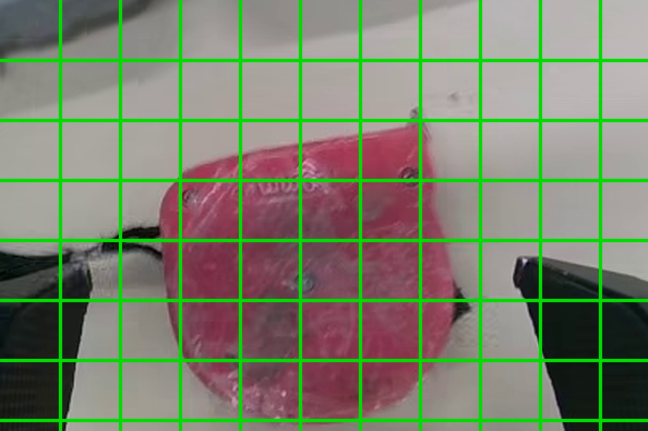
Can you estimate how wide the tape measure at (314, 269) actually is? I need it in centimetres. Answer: Approximately 5.4 centimetres
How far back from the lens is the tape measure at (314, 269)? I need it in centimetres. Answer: Approximately 12.1 centimetres
